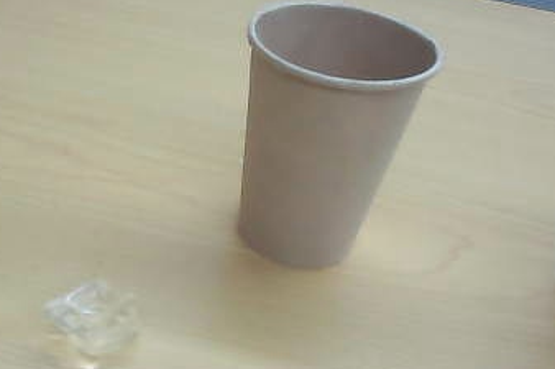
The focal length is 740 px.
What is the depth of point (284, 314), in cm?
29.8
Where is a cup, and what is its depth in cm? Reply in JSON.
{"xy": [319, 123], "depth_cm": 27.0}
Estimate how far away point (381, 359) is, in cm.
28.4
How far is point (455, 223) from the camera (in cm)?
36.4
